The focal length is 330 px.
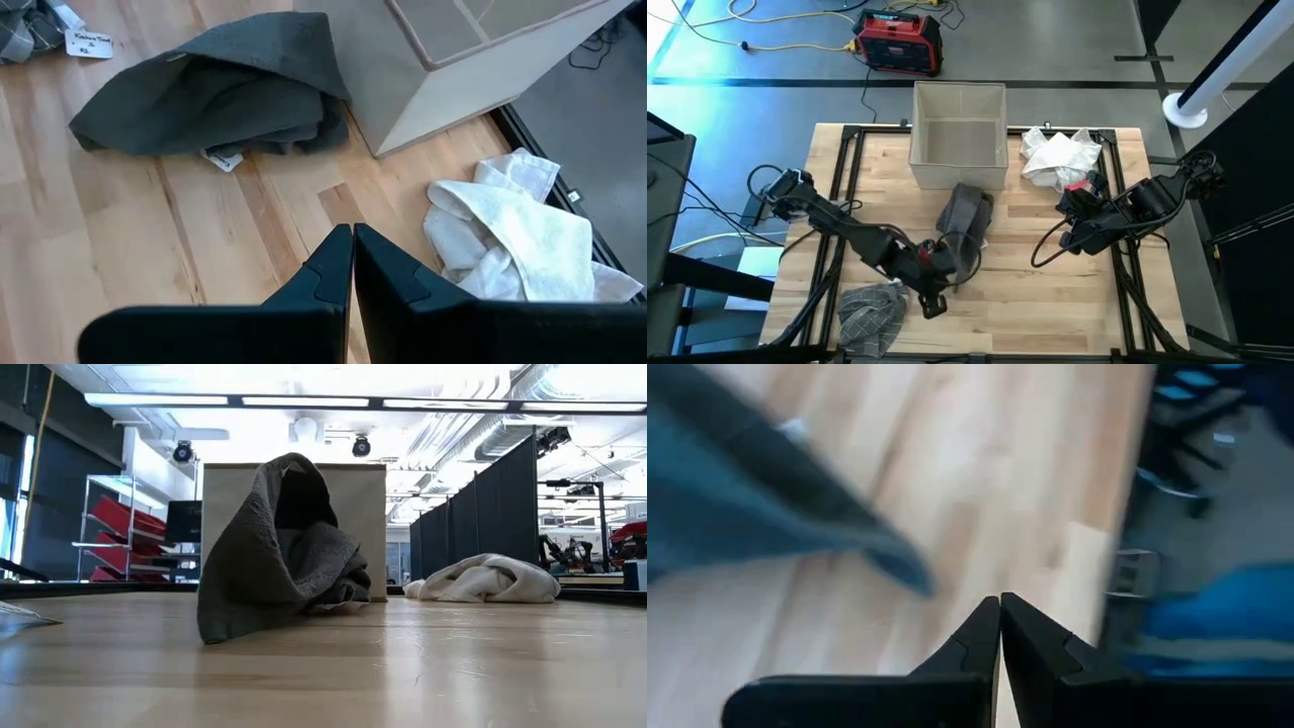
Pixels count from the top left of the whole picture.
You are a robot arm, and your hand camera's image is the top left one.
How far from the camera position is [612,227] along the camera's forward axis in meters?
1.489

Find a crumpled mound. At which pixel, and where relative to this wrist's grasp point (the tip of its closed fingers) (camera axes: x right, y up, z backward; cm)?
(217, 91), offset (-13.7, 12.8, -28.3)

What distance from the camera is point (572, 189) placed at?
0.488 meters

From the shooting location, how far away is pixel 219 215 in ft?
1.329

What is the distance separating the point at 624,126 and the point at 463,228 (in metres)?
1.930

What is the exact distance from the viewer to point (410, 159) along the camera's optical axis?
1.566 feet

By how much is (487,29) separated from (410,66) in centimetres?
34.9

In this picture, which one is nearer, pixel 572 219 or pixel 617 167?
pixel 572 219

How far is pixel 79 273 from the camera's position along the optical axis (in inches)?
14.06

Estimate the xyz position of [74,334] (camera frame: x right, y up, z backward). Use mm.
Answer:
(-260, -158, -338)

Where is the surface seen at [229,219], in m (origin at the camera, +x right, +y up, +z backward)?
(-0.116, -0.045, -0.405)

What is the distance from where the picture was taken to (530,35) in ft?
1.003

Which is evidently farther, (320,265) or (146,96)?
(146,96)

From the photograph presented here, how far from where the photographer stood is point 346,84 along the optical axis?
17.48 inches

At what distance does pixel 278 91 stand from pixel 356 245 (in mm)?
325

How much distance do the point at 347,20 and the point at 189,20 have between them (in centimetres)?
26.9

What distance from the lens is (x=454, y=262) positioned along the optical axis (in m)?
0.395

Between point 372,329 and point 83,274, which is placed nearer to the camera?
point 372,329
